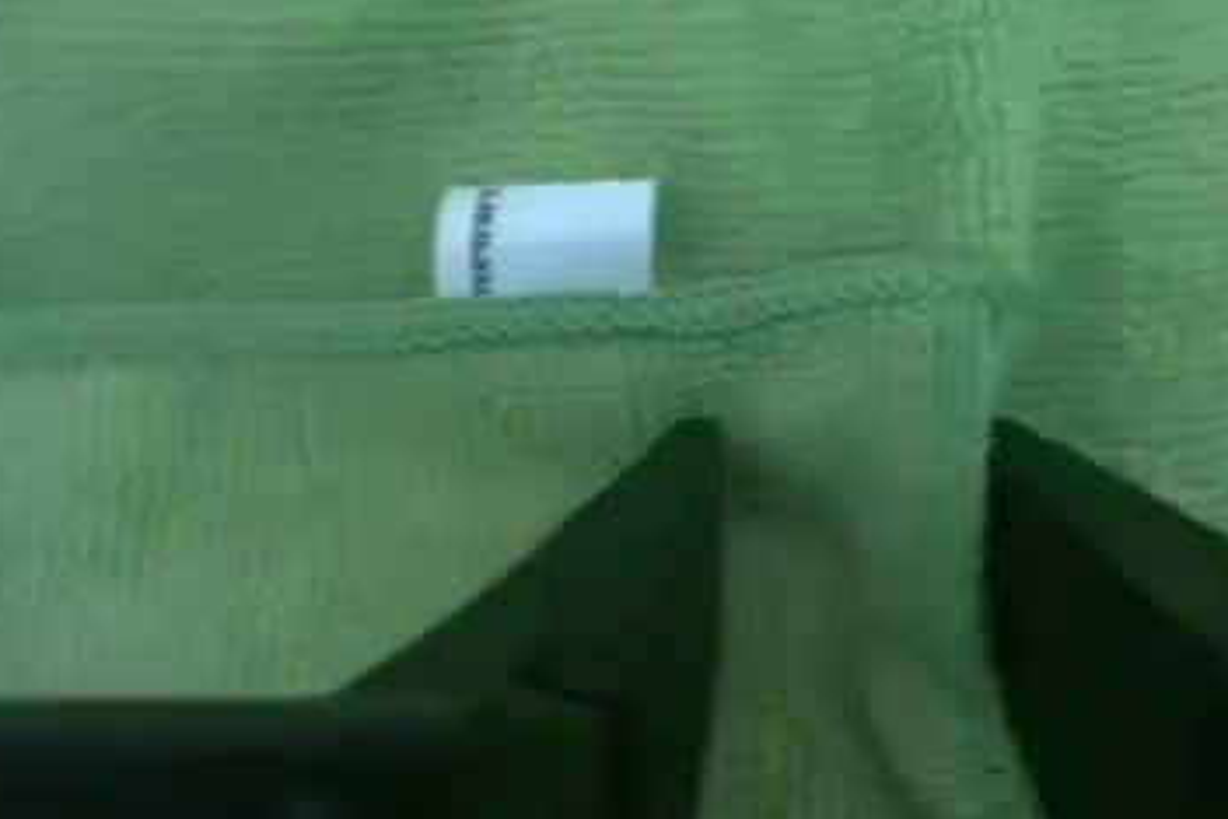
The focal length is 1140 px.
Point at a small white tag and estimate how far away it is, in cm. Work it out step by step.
Position in the image: (547, 239)
Endpoints: (435, 238), (655, 238)
Size in the image = 655 - 435 = 220 px
True size ≈ 2.1 cm
Distance from the camera = focal length · true size / size in the image = 1140 · 2.1 / 220 = 10.9 cm
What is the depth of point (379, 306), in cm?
10.8
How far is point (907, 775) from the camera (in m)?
0.10
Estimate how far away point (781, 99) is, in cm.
11.2
